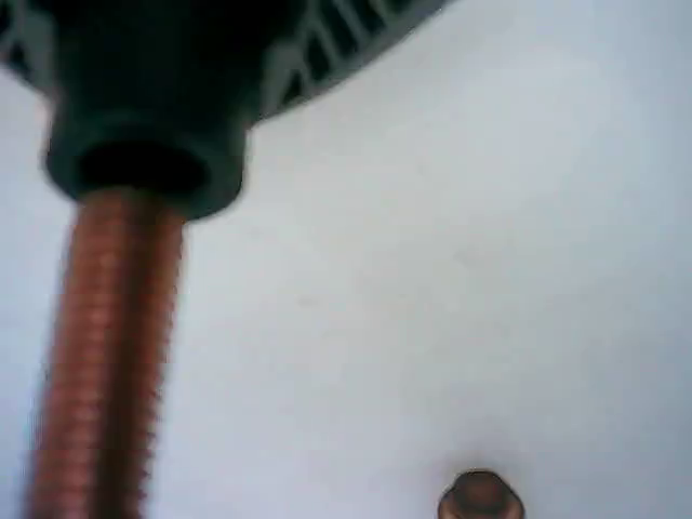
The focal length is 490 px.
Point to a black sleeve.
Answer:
(142, 161)

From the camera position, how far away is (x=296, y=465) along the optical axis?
18.8cm

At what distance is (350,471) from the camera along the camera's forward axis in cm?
18.9

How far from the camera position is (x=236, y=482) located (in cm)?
18.7

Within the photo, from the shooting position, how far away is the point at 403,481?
0.629ft

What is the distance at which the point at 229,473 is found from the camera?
187 millimetres

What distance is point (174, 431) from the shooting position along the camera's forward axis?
188mm

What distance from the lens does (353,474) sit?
0.19 metres
